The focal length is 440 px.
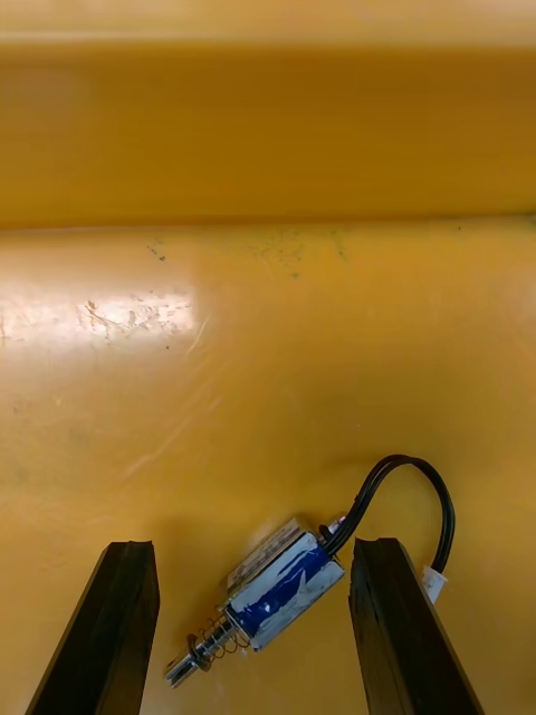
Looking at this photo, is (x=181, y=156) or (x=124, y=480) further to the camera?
(x=124, y=480)

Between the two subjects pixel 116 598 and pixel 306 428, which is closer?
pixel 116 598

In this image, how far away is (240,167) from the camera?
0.316 ft

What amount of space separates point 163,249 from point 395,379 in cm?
7.7

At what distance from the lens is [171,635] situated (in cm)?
12.0

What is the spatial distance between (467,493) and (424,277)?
0.213ft

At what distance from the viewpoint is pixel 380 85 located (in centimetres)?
7.2

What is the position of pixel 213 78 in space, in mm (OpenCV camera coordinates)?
(-7, -42, 69)

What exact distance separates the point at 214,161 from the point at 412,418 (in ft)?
0.290

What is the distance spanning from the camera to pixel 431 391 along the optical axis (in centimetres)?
12.9

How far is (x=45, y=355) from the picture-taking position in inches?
4.83

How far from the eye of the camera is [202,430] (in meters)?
0.124

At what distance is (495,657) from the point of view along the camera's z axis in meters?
0.125

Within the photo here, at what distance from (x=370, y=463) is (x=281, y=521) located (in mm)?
30

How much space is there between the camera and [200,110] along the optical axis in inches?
2.99

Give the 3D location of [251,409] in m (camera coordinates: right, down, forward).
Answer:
(-0.002, 0.018, 0.125)

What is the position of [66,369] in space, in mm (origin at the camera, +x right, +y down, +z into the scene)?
(-54, 6, 123)

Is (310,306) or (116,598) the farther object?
(310,306)

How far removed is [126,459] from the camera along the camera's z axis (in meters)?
0.122

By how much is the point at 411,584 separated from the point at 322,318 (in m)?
0.071

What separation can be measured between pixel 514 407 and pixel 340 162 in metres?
0.090
